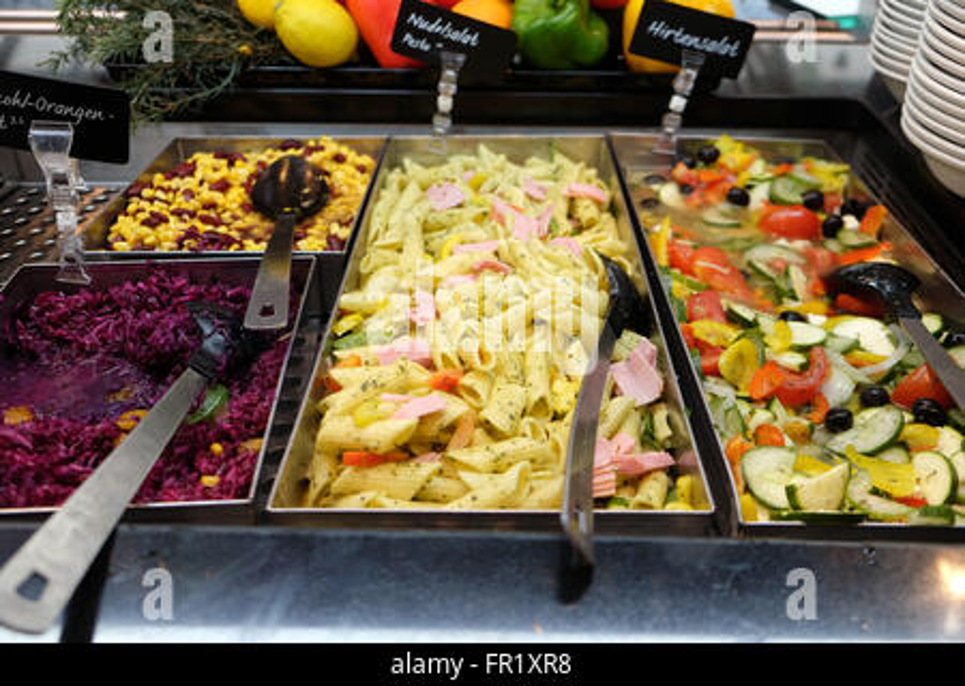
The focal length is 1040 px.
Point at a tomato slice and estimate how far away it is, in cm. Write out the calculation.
Position in the image: (792, 221)
Opposite edges: (760, 219), (820, 228)
Apparent span = sqrt((820 - 760)^2 + (228 - 219)^2) = 61 px
Physical span: about 7.9 cm
Depth = focal length * physical span / apparent span = 1040 * 7.9 / 61 = 134.7 cm
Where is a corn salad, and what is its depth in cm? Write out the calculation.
Position in the image: (228, 204)
Opposite edges: (114, 224), (367, 183)
Apparent span = sqrt((367 - 114)^2 + (224 - 183)^2) = 256 px
Physical span: about 32.7 cm
Depth = focal length * physical span / apparent span = 1040 * 32.7 / 256 = 132.8 cm
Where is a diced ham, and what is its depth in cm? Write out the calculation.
Position in the image: (640, 376)
Opposite edges: (635, 348), (644, 404)
Apparent span = sqrt((644 - 635)^2 + (404 - 348)^2) = 57 px
Physical span: about 5.6 cm
Depth = focal length * physical span / apparent span = 1040 * 5.6 / 57 = 102.2 cm
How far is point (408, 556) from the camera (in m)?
0.771
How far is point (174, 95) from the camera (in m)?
1.454
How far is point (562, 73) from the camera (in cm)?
146.2
